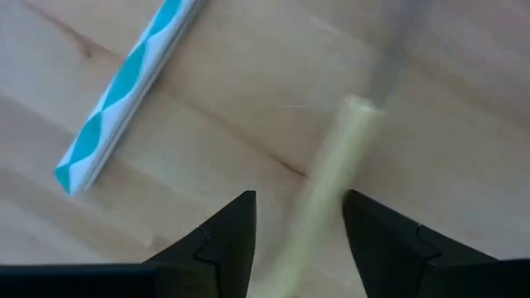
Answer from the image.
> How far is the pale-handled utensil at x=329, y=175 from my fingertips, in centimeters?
1.8 cm
